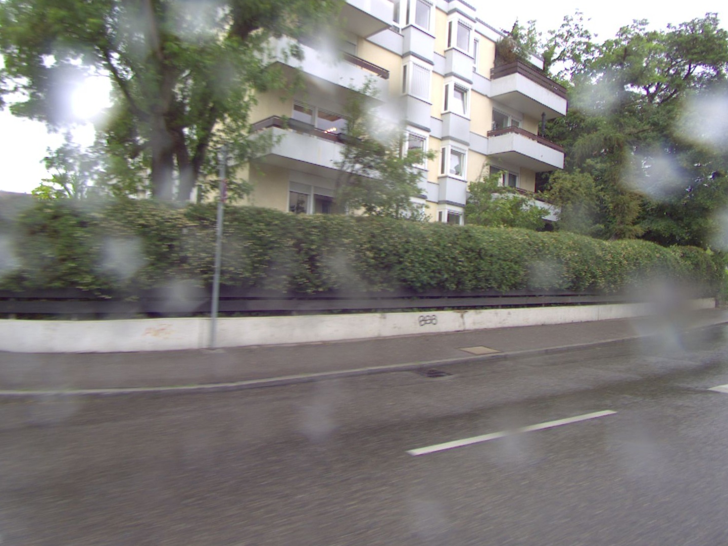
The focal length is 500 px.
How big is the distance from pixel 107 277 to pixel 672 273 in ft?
64.5

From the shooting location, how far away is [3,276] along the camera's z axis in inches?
277

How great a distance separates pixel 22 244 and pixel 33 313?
1.04 meters

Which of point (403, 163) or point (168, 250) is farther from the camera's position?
point (403, 163)

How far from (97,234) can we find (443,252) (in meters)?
6.90

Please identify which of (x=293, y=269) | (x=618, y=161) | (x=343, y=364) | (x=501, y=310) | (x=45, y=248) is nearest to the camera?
(x=45, y=248)

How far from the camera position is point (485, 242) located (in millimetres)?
12212

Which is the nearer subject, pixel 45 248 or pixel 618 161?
pixel 45 248

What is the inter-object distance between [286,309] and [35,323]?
4.03m

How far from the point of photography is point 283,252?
863 cm

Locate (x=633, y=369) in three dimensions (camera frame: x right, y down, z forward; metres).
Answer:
(4.39, 1.52, 8.54)

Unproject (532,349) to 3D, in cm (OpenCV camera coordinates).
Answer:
(332, 146, 1018)

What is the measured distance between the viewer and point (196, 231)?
7824 millimetres

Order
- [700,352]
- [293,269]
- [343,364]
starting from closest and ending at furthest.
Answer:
[293,269] < [343,364] < [700,352]

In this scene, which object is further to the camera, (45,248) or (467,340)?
(467,340)

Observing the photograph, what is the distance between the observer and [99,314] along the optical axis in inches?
292

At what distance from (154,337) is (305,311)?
9.33 feet

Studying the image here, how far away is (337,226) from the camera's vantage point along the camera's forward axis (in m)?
9.46

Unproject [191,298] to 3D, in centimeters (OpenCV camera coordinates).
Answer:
(-280, 40, 785)

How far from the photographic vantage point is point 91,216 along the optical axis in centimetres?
726

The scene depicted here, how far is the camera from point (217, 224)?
797 cm

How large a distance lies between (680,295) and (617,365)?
15946 mm

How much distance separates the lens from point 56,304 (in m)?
7.08
